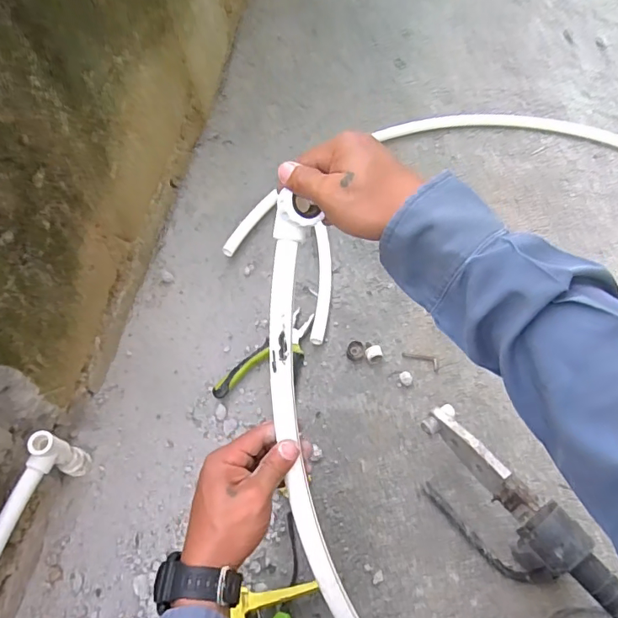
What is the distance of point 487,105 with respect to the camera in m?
1.016

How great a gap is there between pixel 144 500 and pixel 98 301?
0.282 metres

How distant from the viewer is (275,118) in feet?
3.307

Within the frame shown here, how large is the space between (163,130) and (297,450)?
0.629 metres

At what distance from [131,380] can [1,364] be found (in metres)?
0.234

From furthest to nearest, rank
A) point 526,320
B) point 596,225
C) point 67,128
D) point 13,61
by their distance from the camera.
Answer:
point 596,225, point 67,128, point 13,61, point 526,320

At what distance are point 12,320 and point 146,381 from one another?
0.247 metres

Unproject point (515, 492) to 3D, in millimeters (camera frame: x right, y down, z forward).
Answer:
(234, 208, 553)

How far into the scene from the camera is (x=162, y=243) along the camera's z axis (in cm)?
86.4

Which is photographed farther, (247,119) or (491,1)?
(491,1)

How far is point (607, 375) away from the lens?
0.283 metres

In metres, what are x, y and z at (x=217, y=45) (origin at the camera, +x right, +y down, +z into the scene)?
(-0.189, -0.545, 1.010)

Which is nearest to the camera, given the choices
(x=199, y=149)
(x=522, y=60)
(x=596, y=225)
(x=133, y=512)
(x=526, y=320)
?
(x=526, y=320)

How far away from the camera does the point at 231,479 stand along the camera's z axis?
1.319 feet

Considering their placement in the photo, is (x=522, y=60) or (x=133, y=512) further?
(x=522, y=60)

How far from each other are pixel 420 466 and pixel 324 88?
794 mm

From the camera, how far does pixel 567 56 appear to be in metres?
1.085

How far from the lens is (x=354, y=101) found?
102.2 centimetres

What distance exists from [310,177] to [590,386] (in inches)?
9.20

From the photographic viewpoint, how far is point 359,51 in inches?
43.07

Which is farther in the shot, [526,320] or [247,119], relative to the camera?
[247,119]

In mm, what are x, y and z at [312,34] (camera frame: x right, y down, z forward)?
(9, -624, 1114)

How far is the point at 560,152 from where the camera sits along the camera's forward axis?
0.953 meters
